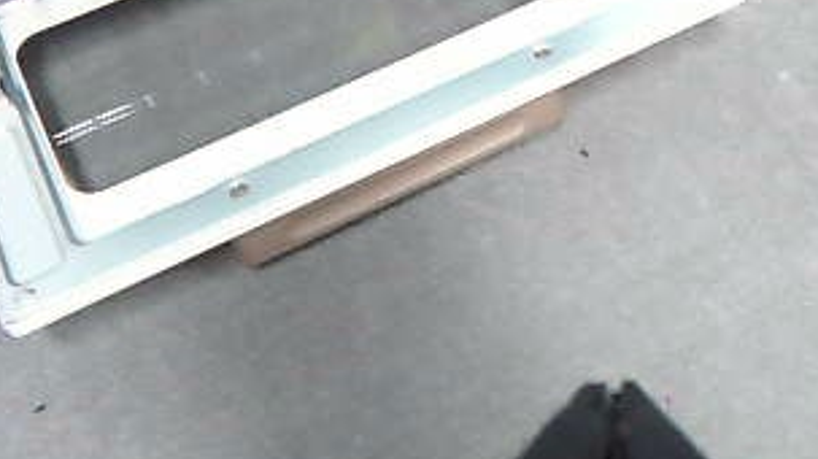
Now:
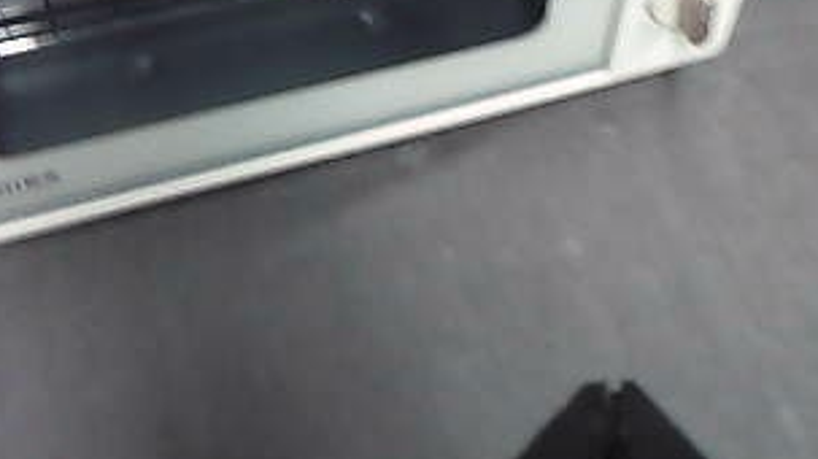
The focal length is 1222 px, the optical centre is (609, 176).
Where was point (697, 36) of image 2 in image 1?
out of view
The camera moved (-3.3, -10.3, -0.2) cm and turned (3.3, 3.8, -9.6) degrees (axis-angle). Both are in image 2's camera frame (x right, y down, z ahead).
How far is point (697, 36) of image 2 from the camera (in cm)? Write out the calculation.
Match in image 1: out of view, so can't triangulate
Estimated depth ≈ 54.8 cm
